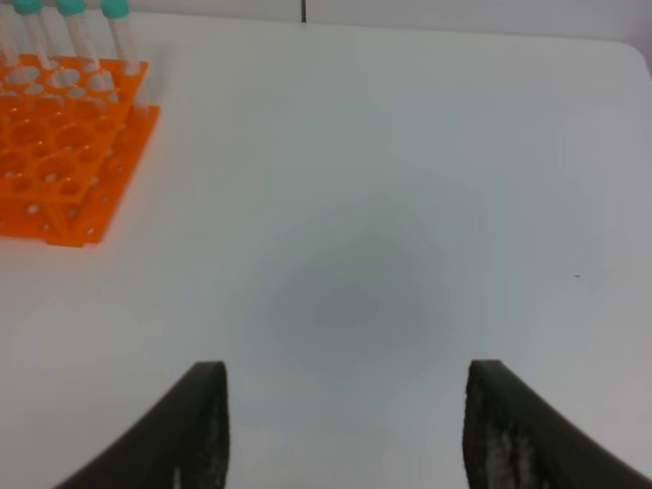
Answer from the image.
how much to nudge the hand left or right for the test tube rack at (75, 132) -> left: 7 in
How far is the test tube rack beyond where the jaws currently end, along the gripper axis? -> about 14 in
